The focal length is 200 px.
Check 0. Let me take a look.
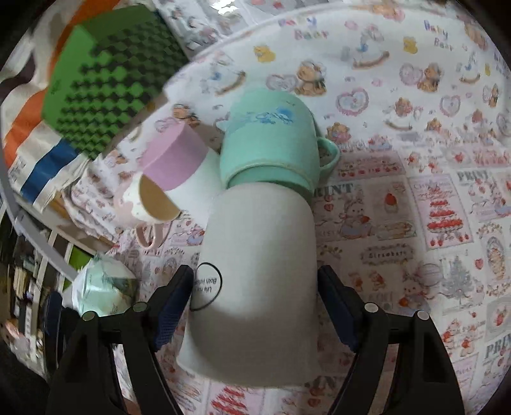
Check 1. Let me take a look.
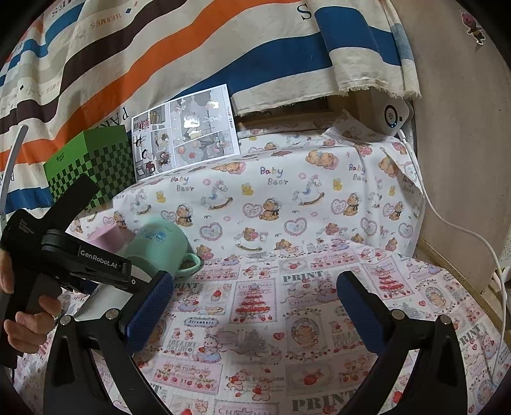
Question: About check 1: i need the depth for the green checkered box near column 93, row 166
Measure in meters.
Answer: 0.231

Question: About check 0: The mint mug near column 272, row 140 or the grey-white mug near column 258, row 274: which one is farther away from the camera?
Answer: mint mug

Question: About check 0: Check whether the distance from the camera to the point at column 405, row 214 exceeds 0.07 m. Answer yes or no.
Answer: yes

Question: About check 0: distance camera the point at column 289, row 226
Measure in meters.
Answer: 0.100

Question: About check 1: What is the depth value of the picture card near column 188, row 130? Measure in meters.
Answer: 0.344

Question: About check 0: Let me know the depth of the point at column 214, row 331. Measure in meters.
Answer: 0.075

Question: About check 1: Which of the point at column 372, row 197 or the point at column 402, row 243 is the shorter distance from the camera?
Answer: point at column 372, row 197

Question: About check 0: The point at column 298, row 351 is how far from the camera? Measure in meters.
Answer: 0.074

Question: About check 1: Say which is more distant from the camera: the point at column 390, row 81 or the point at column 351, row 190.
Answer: point at column 351, row 190

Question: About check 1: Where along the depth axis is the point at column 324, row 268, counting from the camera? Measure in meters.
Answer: 0.253

